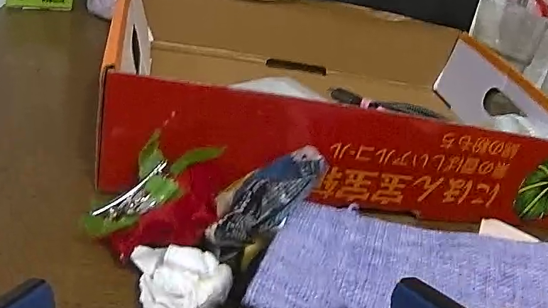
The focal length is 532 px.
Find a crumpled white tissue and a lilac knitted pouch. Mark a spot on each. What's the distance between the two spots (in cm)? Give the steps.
Crumpled white tissue: at (184, 279), depth ≈ 21.0 cm
Lilac knitted pouch: at (418, 252), depth ≈ 21.0 cm
Offset across the image ≈ 9.8 cm
Depth offset = 21.0 - 21.0 = 0.0 cm
Total distance = √(offset across the image² + depth offset²) = √(9.8² + 0.0²) = 9.8 cm
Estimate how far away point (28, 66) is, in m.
0.401
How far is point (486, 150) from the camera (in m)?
0.282
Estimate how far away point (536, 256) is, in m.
0.205
